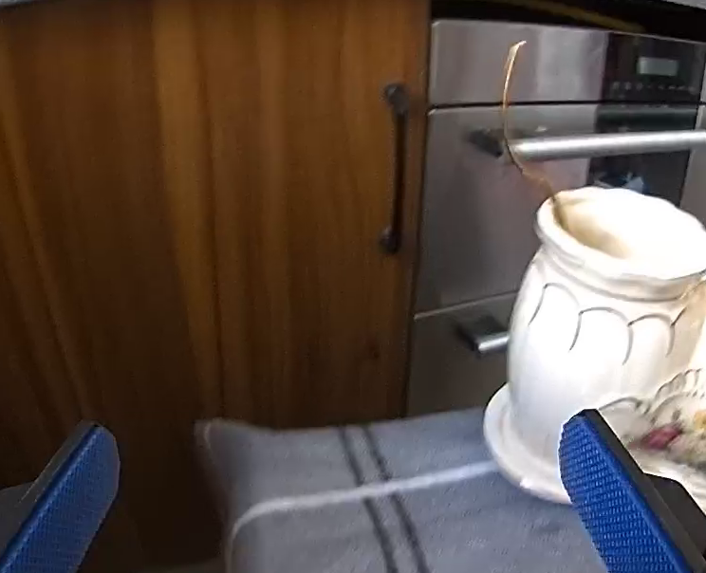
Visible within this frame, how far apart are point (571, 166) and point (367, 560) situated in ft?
1.48

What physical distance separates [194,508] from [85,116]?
0.44 meters

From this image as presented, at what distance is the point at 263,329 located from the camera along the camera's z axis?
52.1 cm

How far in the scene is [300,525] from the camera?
0.930ft

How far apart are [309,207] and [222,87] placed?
4.92 inches

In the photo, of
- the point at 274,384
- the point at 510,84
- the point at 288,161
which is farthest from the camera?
the point at 274,384

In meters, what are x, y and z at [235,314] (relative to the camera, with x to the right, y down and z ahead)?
(-0.102, 0.025, 0.503)

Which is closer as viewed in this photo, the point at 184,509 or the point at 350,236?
the point at 350,236

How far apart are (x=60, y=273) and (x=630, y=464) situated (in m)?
0.43

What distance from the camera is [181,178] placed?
0.42 meters

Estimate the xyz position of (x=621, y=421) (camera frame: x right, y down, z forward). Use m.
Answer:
(0.121, 0.062, 0.241)

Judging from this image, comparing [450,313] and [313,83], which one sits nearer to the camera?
[313,83]

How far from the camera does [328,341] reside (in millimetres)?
557

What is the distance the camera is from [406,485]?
1.007ft

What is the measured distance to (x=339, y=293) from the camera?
1.748 feet

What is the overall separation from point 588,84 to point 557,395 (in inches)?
15.61

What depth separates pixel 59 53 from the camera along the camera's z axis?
341 mm

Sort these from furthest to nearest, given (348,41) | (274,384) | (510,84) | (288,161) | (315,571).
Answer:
1. (274,384)
2. (510,84)
3. (288,161)
4. (348,41)
5. (315,571)

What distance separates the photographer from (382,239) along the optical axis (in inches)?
20.44

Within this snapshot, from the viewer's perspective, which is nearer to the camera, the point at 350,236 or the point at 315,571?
the point at 315,571

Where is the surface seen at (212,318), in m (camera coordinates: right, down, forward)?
(-0.122, 0.028, 0.495)

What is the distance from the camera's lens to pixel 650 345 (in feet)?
0.73

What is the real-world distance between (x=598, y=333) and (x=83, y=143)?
35.5cm
